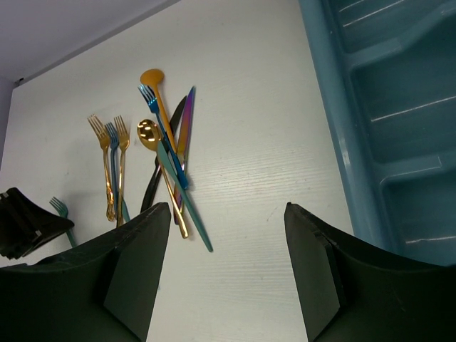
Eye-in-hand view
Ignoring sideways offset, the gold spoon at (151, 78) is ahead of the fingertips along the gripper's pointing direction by 35.3 cm.
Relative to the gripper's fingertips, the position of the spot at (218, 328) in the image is lower.
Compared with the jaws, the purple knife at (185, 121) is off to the left.
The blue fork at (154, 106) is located 37.4 cm from the end effector's fingertips.
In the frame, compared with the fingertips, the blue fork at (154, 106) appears higher.
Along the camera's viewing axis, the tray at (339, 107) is 24.1 cm out.
